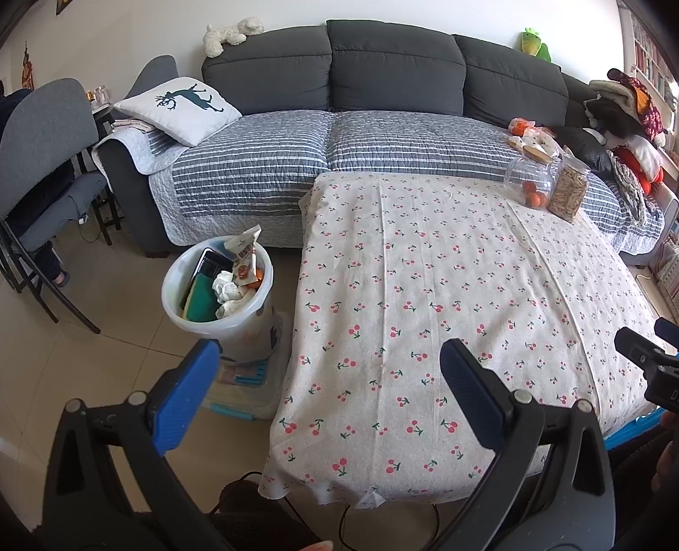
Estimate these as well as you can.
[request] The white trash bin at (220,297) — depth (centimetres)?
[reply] That's 37.3 centimetres.
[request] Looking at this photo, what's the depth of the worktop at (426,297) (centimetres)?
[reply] The depth is 32.7 centimetres.
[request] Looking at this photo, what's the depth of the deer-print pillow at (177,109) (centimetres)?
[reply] 58.5 centimetres.
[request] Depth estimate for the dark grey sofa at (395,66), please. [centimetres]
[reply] The dark grey sofa at (395,66) sits about 79.3 centimetres away.
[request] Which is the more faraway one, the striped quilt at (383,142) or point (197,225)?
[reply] Point (197,225) is the farther one.
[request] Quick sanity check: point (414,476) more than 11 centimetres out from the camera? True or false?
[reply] True
